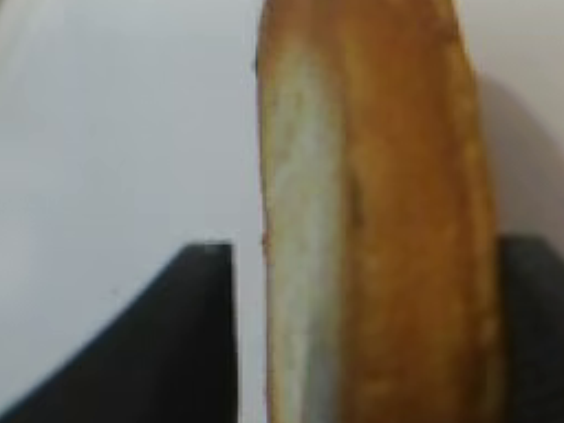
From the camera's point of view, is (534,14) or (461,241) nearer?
(461,241)

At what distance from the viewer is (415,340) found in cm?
10.7

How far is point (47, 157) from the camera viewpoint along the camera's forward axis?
237mm

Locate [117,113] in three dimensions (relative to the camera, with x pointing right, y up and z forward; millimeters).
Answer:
(-34, 20, 226)

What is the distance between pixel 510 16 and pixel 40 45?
107 millimetres

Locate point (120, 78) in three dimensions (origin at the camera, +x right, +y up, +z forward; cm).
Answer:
(-3.4, 2.8, 22.5)

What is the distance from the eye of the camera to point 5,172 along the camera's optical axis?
243 millimetres

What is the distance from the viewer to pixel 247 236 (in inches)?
8.33

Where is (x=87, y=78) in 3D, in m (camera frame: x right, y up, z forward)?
(-0.041, 0.028, 0.230)

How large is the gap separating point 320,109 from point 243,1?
9.6 cm

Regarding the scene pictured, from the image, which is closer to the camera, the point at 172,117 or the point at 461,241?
the point at 461,241

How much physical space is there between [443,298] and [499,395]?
0.44 inches

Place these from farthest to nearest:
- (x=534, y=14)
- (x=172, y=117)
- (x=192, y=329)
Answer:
(x=172, y=117)
(x=534, y=14)
(x=192, y=329)

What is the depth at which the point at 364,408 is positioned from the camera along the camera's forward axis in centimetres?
10.8

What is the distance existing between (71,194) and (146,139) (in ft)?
0.076

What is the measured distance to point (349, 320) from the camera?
109mm

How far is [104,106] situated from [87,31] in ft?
0.054

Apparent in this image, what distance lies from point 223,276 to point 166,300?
0.012m

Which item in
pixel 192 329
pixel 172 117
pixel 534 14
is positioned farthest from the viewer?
pixel 172 117

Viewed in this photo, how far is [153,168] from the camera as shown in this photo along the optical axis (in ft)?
0.729

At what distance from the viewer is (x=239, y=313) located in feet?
0.700

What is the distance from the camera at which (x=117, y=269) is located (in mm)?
228
